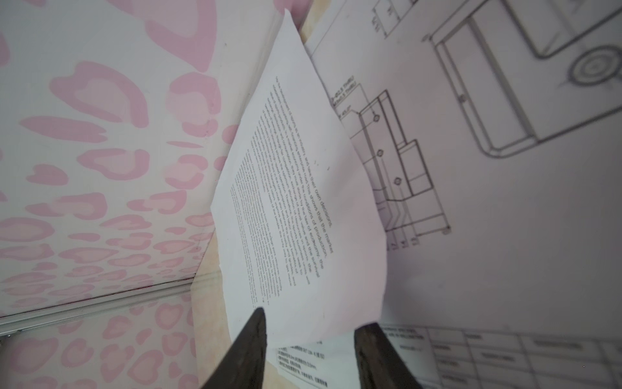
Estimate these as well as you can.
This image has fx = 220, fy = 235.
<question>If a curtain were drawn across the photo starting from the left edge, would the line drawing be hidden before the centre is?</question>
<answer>No.</answer>
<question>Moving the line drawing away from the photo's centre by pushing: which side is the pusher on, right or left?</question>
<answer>Left.</answer>
